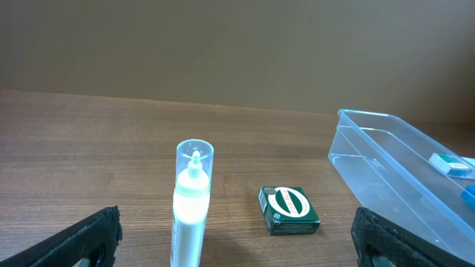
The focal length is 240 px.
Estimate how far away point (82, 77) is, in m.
0.540
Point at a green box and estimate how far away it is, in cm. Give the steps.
Pixel: (291, 216)
Endpoints: (262, 210), (313, 209)
Apparent size = sqrt((313 - 262)^2 + (210 - 209)^2) = 51 px
Real size ≈ 6.8 cm
Depth = focal length * real size / apparent size = 240 * 6.8 / 51 = 32.0 cm
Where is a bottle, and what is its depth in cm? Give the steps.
Pixel: (191, 219)
Endpoints: (173, 202), (209, 205)
Apparent size = sqrt((209 - 173)^2 + (205 - 202)^2) = 36 px
Real size ≈ 2.8 cm
Depth = focal length * real size / apparent size = 240 * 2.8 / 36 = 18.7 cm
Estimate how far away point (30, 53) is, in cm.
49.9
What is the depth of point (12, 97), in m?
0.493
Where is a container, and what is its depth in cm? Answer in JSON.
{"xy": [381, 150], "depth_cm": 33.0}
